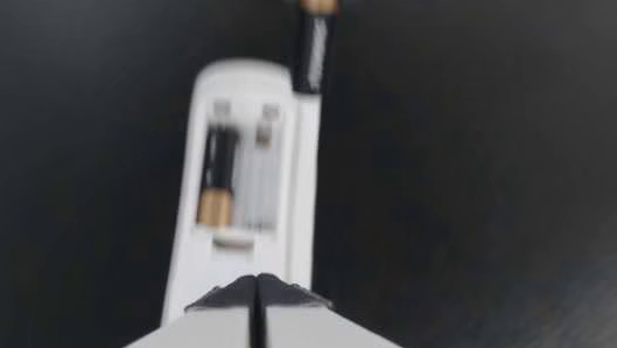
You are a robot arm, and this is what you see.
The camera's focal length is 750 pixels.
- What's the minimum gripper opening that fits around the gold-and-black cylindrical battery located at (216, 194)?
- About 1.1cm
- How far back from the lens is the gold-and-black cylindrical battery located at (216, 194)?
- About 28.2cm
